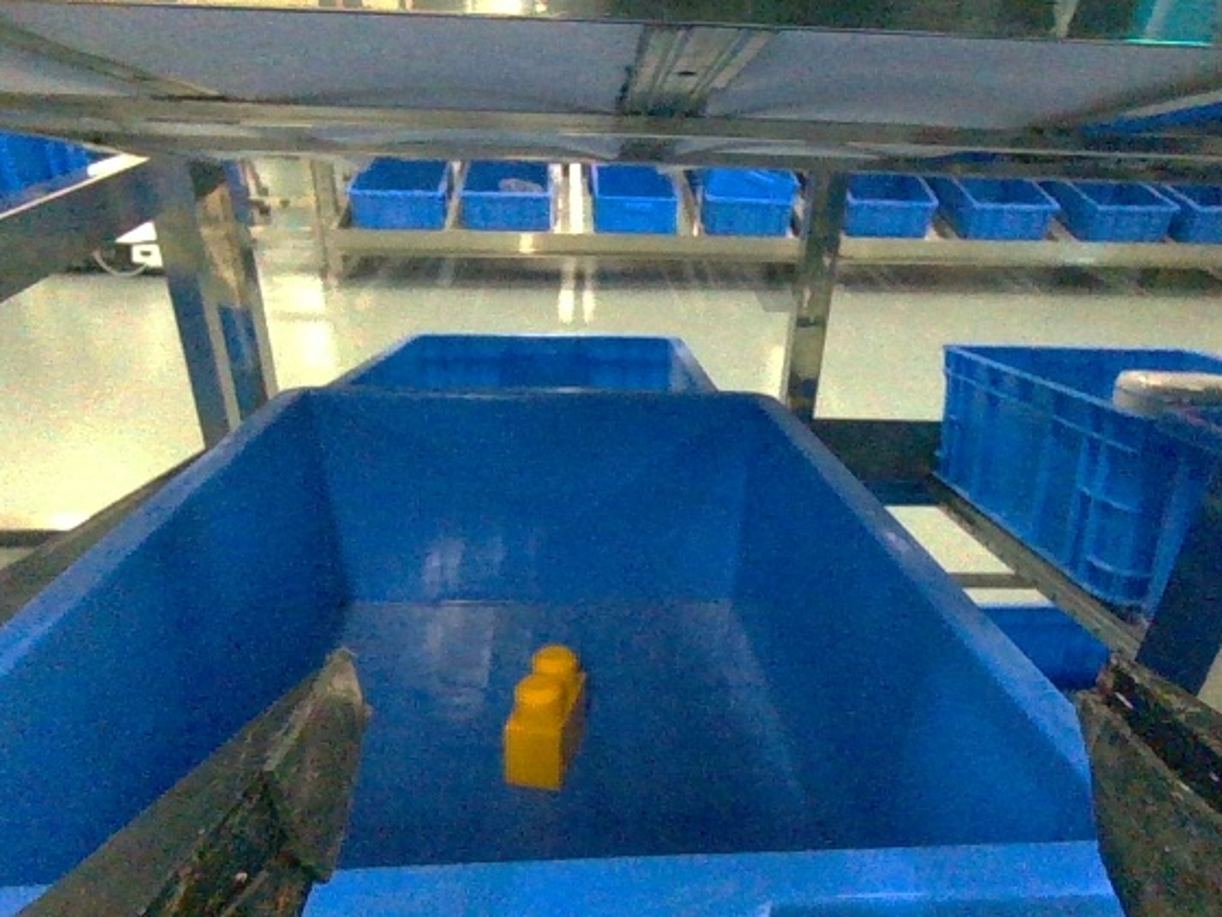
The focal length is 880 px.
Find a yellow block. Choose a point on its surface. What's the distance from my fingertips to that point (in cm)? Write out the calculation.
Where the fingertips would meet: pixel (713, 700), depth ≈ 10.0 cm
Yellow block: pixel (550, 693), depth ≈ 47.8 cm
Forward = object depth - fingertip depth = 47.8 - 10.0 = 37.8 cm
Right of the fingertips ≈ -5.6 cm
Down from the fingertips ≈ 8.1 cm
Distance = √(forward² + right² + down²) = √(37.8² + (-5.6)² + 8.1²) = 39.1 cm
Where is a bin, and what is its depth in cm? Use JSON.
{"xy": [823, 806], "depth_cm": 46.9}
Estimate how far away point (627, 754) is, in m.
0.521
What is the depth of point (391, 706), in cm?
56.0
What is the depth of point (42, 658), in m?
0.302
